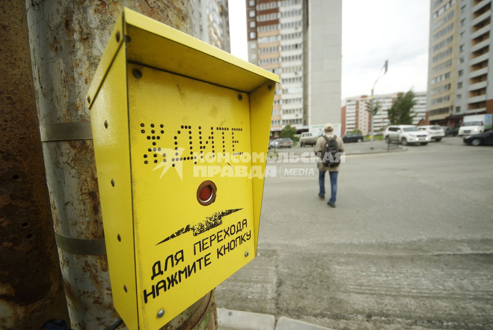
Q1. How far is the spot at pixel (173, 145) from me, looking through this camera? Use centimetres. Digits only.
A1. 195.8

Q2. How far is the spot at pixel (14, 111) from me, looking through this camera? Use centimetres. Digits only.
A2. 203.9

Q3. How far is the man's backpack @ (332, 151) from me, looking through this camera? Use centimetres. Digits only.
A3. 423.5

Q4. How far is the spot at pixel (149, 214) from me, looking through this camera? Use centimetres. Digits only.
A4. 191.1

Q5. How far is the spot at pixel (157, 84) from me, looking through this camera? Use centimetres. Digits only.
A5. 192.7

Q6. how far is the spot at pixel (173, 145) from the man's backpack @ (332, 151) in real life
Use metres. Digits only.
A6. 3.011

